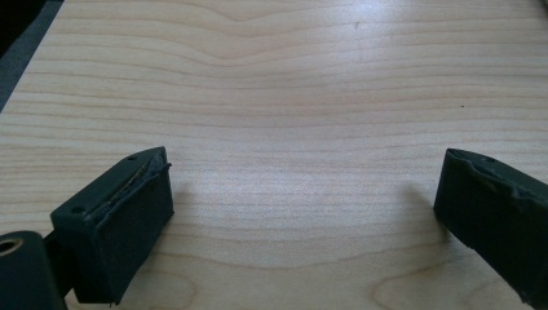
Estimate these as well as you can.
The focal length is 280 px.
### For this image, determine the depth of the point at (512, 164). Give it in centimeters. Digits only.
10.2

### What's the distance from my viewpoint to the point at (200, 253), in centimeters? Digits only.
8.9

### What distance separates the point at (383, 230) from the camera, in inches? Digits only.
3.6

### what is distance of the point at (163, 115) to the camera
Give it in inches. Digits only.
4.4

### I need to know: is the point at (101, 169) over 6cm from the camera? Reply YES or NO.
YES

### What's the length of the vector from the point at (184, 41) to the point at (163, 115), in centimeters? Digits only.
4.0

